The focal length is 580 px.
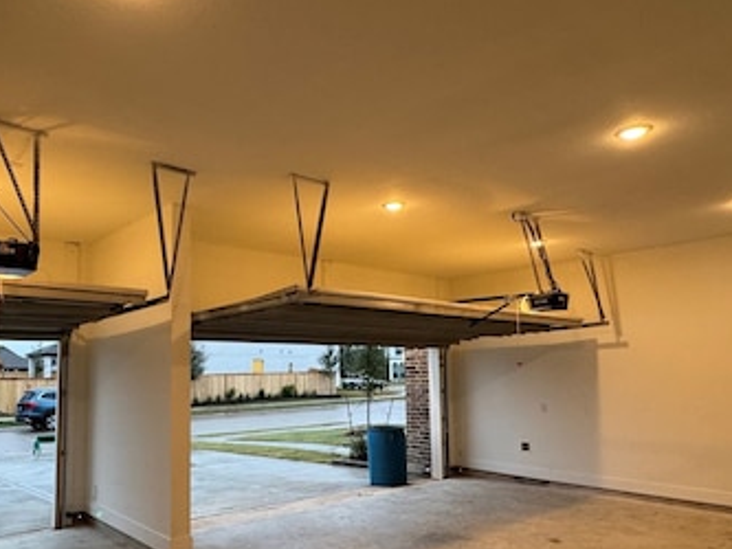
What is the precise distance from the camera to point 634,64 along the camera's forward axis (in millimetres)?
3093

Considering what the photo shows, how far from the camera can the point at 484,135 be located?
3.81 meters

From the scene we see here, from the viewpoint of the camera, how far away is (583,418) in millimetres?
7635

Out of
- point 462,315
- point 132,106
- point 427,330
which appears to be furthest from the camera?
point 427,330

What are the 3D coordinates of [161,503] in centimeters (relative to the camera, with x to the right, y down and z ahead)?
(-166, 186, 431)

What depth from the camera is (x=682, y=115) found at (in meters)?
3.73

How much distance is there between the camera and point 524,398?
816 centimetres

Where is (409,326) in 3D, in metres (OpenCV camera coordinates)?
(0.41, 0.58, 6.28)

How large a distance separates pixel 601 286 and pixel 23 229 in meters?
6.55

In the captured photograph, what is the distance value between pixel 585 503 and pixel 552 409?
1392 millimetres

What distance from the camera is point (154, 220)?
4.81m

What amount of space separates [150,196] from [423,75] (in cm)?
252

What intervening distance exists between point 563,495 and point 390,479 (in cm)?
207

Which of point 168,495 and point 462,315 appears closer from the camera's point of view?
point 168,495

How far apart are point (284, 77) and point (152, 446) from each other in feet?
10.4

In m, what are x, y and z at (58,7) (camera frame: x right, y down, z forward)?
(-1.21, -1.04, 2.19)

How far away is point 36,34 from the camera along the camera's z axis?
7.67ft

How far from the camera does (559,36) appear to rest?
109 inches

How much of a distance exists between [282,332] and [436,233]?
1888 mm

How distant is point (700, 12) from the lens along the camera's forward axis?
2.71 metres

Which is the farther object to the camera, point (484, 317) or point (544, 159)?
point (484, 317)

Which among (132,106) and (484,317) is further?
(484,317)

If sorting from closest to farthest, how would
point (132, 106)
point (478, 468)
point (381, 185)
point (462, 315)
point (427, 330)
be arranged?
point (132, 106) → point (381, 185) → point (462, 315) → point (427, 330) → point (478, 468)
